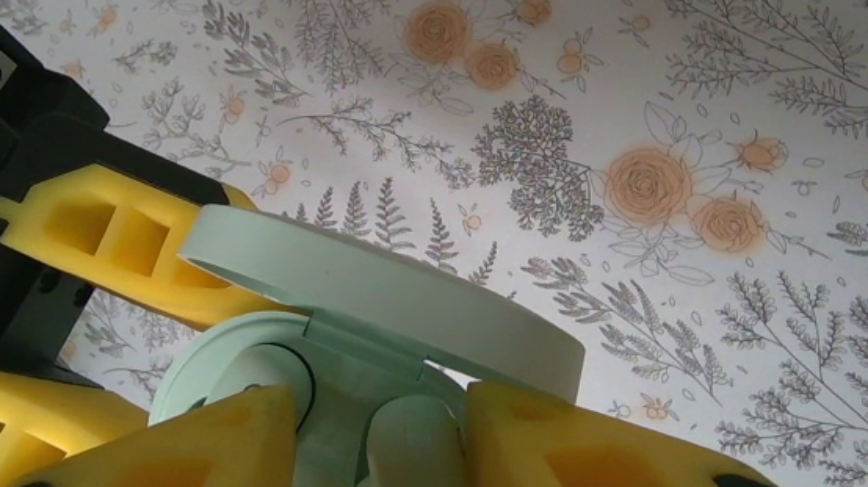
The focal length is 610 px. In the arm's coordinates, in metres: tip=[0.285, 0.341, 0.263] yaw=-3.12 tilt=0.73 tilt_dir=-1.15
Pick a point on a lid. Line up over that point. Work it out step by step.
Lid: pixel (406, 304)
Where the gripper would land: (378, 411)
Offset right in the picture ≈ 0.009 m
Offset up in the picture ≈ 0.016 m
Picture right, in the arm's axes = (cos(yaw), sin(yaw)) = (cos(-3.12), sin(-3.12)) = (-1.000, -0.022)
Picture up, in the arm's axes = (-sin(yaw), cos(yaw)) = (0.022, -1.000)
Move = offset right · picture right + offset up · picture up = 0.009 · (-1.000, -0.022) + 0.016 · (0.022, -1.000) = (-0.009, -0.016) m
Goal = tip + move = (0.285, 0.341) + (-0.009, -0.016) = (0.276, 0.325) m
Distance to move = √((-0.009)² + (-0.016)²) = 0.018 m
Lined up before moving (within 0.02 m)? 0.018 < 0.02, so yes
